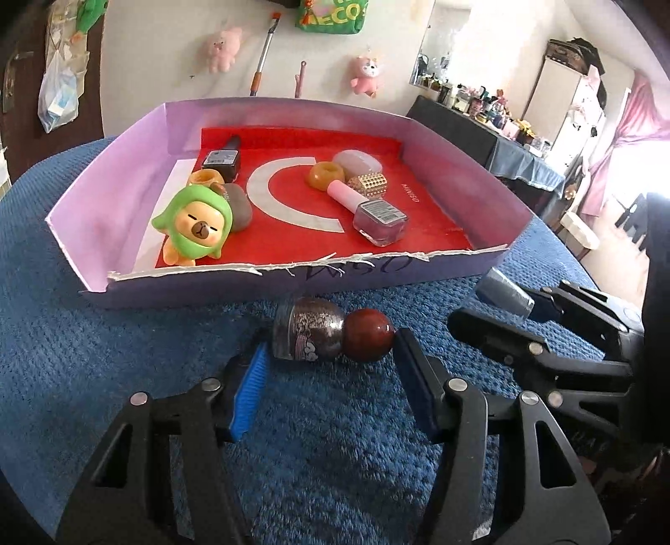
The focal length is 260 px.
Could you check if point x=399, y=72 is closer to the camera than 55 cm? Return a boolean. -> false
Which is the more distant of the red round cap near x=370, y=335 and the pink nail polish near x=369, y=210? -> the pink nail polish
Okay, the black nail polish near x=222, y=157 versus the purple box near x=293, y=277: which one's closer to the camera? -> the purple box
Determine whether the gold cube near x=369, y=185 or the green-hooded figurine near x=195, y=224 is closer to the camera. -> the green-hooded figurine
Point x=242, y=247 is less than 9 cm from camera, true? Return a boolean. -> false
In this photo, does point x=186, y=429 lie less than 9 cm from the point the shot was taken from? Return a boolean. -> true
